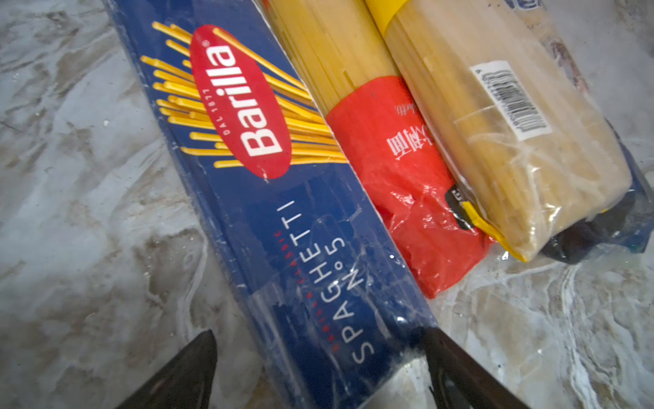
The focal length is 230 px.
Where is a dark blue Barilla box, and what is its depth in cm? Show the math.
Position in the image: (269, 219)
Endpoints: (200, 220), (339, 149)
Span in the image = √((339 − 200)² + (220 − 149)²) = 156 px
Actual span ≈ 7.0 cm
Depth = focal length × actual span / span in the image = 230 × 7.0 / 156 = 10.3 cm
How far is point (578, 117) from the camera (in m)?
0.10
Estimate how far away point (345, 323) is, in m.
0.09
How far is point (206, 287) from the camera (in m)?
0.12
